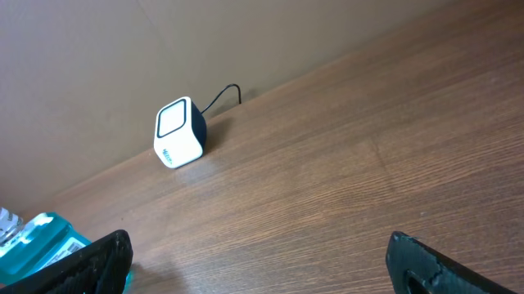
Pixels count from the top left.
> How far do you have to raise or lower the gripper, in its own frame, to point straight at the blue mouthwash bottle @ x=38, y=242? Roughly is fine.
Down by 14 cm
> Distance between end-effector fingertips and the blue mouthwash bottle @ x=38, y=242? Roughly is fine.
Approx. 31 cm
